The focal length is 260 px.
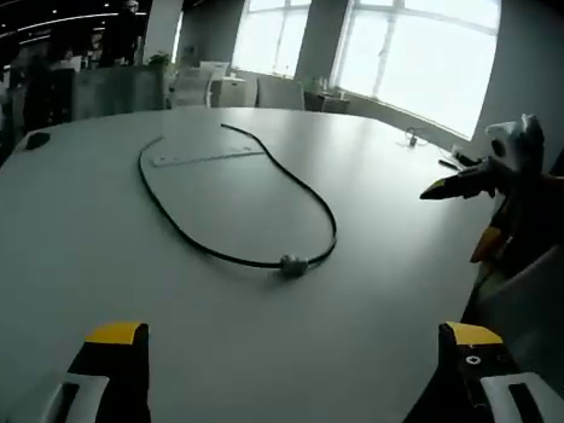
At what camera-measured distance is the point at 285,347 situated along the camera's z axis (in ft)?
0.717

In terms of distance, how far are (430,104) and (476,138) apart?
0.581 metres

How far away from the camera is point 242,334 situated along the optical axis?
0.224m

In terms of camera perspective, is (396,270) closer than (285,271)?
No

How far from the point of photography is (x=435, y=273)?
35.0 centimetres

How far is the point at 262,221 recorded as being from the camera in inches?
15.49

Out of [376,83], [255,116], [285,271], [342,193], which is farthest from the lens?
[376,83]

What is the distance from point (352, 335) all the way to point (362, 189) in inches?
15.88

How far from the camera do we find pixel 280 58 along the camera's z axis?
3.437 meters

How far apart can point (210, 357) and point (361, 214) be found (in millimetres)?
370

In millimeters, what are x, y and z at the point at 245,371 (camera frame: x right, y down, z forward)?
(-33, 139, 190)

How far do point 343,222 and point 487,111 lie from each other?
7.211ft

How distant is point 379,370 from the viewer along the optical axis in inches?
8.05

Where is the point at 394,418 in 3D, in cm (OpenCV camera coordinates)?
(9.8, 18.7, 15.7)

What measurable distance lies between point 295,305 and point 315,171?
0.414 meters

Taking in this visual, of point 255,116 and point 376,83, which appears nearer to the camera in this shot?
point 255,116

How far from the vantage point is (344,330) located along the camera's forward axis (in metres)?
0.245

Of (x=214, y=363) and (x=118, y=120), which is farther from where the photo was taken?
(x=118, y=120)

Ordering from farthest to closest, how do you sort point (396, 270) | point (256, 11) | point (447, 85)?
1. point (256, 11)
2. point (447, 85)
3. point (396, 270)

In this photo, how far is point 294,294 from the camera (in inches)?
11.04

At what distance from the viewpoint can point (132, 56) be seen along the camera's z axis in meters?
2.124

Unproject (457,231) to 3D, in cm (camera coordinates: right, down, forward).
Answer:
(40.5, 4.6, 49.3)

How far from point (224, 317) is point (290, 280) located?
94 millimetres
